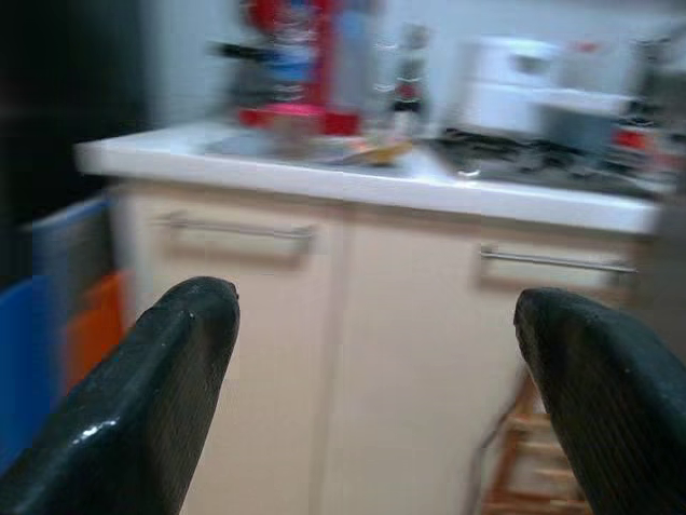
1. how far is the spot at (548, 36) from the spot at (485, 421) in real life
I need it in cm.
Approximately 78.9 cm
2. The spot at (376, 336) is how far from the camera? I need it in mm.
Approximately 649 mm
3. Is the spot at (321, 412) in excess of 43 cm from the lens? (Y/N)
Y
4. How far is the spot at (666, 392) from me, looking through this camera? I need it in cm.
Approximately 6.0 cm
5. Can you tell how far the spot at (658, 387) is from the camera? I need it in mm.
Approximately 61 mm
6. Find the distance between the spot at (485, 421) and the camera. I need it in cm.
Approximately 70.9 cm
